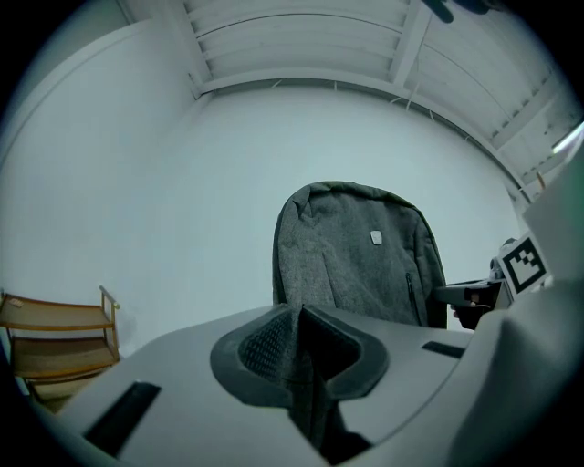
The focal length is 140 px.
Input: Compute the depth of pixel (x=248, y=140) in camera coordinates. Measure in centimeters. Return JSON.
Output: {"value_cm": 74.9}
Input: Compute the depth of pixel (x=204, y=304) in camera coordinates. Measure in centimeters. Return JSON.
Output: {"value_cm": 50.6}
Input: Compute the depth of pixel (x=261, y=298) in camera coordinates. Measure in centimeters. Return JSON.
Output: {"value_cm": 51.0}
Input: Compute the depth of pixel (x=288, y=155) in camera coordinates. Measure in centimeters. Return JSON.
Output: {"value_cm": 70.2}
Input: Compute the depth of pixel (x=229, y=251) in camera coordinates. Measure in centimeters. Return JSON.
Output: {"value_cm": 56.7}
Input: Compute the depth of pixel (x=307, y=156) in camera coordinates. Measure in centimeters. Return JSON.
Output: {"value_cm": 69.7}
